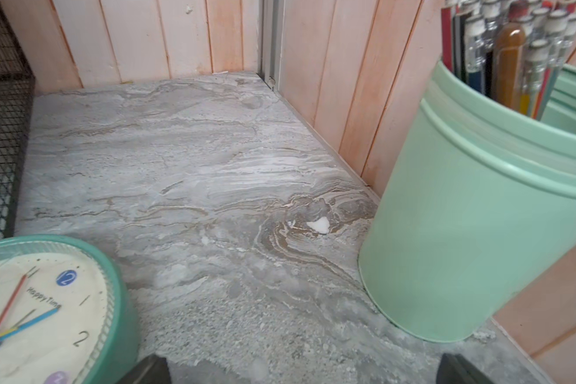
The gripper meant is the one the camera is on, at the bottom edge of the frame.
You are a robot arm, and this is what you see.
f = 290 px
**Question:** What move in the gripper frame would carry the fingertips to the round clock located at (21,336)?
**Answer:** left 151 mm / down 37 mm / forward 44 mm

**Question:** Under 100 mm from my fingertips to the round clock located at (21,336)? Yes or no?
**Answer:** no

